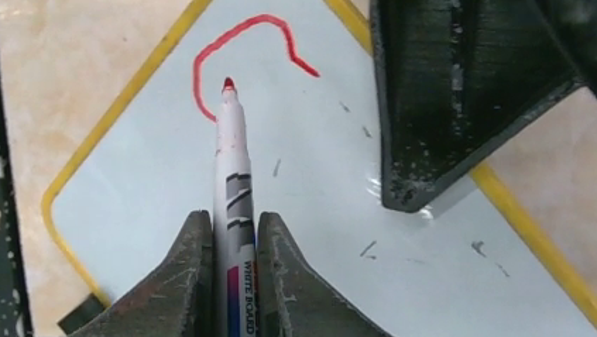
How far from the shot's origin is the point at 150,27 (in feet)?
1.21

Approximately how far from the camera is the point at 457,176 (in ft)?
0.62

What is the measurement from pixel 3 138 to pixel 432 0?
28.5cm

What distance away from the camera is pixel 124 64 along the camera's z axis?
36.5 centimetres

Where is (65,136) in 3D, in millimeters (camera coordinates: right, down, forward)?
(-140, -20, 358)

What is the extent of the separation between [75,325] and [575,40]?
12.69 inches

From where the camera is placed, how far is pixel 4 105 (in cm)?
35.6

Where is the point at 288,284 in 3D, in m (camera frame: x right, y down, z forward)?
(-0.002, 0.018, 0.097)

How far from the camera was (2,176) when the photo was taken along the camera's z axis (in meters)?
0.35

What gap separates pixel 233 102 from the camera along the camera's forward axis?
0.573ft

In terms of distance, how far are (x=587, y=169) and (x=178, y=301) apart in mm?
354

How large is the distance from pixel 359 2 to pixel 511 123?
22.8 cm

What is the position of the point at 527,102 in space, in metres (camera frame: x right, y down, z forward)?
(0.063, -0.018, 0.171)

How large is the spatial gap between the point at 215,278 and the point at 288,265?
0.045 feet

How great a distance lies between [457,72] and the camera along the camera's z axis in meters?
0.17

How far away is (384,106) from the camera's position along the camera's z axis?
189mm

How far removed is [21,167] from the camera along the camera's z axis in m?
0.35
